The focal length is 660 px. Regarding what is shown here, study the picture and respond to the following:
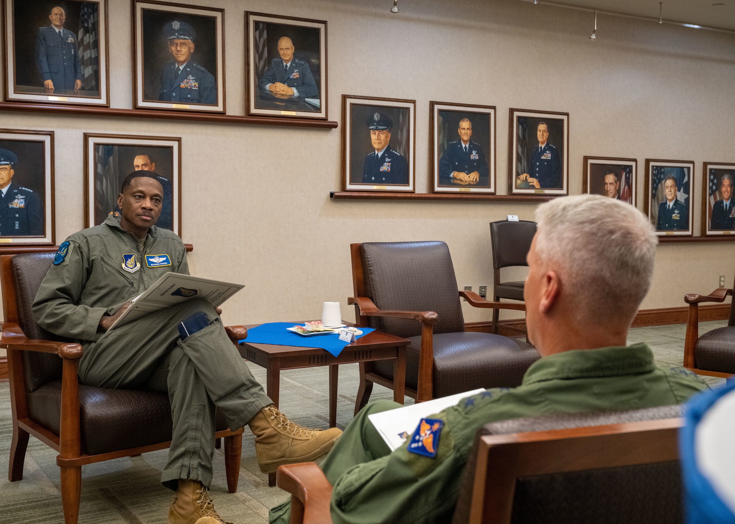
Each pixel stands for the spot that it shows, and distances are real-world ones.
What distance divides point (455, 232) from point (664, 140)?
10.1 feet

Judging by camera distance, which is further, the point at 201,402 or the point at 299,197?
the point at 299,197

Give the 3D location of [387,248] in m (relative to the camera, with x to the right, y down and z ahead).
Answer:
(0.13, -0.09, 4.25)

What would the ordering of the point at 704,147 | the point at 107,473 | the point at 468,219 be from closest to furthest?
1. the point at 107,473
2. the point at 468,219
3. the point at 704,147

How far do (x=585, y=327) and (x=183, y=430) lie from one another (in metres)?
1.81

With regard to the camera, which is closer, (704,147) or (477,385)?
(477,385)

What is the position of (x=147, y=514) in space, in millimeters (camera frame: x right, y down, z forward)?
(-908, 1045, 2729)

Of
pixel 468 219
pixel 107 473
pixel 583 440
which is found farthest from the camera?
pixel 468 219

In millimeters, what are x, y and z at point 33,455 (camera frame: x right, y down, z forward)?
(-1749, 1014, 3457)

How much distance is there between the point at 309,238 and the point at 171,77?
1846mm

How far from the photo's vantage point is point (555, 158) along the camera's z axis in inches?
285

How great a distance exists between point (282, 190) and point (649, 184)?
4501 mm

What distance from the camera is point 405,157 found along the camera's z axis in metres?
6.50

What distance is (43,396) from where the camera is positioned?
2.77 m

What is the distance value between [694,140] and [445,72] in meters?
3.57

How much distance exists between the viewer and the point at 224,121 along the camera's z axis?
18.8ft

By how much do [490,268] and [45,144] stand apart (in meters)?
4.37

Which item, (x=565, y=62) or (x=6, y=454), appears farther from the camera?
(x=565, y=62)

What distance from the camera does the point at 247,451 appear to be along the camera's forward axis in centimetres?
354

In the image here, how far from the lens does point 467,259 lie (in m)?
6.92

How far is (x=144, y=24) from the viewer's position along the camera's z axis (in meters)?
5.38

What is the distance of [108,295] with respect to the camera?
10.1 feet

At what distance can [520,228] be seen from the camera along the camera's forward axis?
6.79 metres
